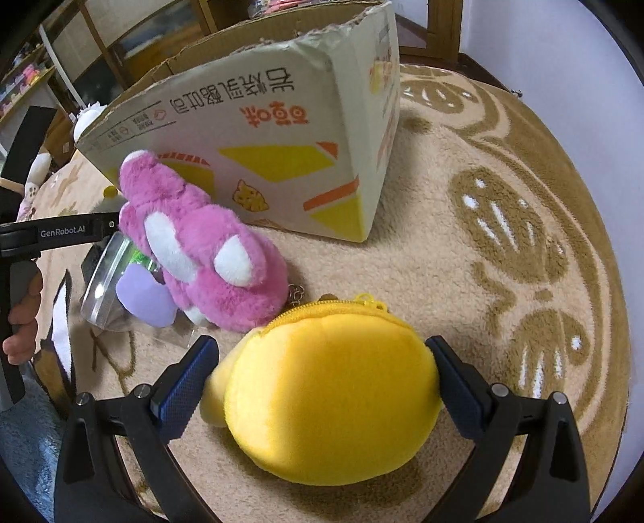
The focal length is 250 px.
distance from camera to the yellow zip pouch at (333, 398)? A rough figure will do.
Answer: about 72 millimetres
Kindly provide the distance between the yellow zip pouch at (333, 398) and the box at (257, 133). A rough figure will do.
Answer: about 98 millimetres
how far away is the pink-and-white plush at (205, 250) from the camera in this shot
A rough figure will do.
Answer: about 90 millimetres
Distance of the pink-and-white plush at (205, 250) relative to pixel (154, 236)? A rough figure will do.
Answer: about 32 millimetres
